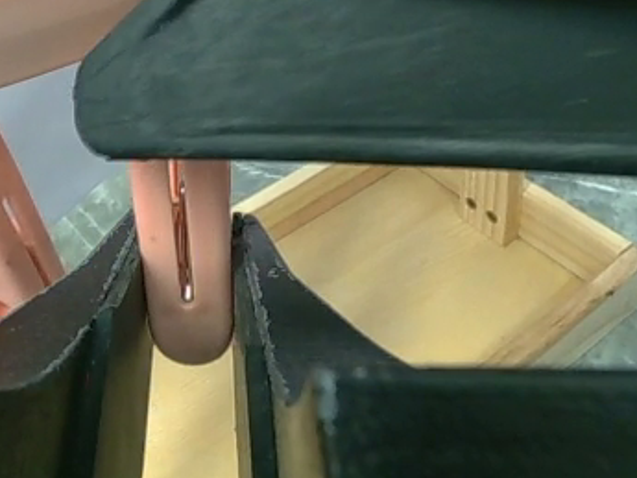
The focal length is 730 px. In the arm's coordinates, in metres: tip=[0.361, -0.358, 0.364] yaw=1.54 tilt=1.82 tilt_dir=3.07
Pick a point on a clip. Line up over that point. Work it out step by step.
Clip: at (183, 231)
Spot straight below the gripper: (197, 228)
Gap right in the image ≈ 0.004 m
Gap up in the image ≈ -0.026 m
Image right, in the arm's axes = (cos(yaw), sin(yaw)) = (cos(1.54), sin(1.54)) = (0.031, 1.000)
Image up, in the arm's axes = (-sin(yaw), cos(yaw)) = (-1.000, 0.031)
Move = gap right · image right + gap up · image up = 0.004 · (0.031, 1.000) + (-0.026) · (-1.000, 0.031) = (0.026, 0.003) m
New position = tip + move = (0.361, -0.358) + (0.026, 0.003) = (0.387, -0.355) m
Length of the move = √(0.026² + 0.003²) = 0.026 m
Lined up before moving (within 0.02 m)? 0.026 ≥ 0.02, so no
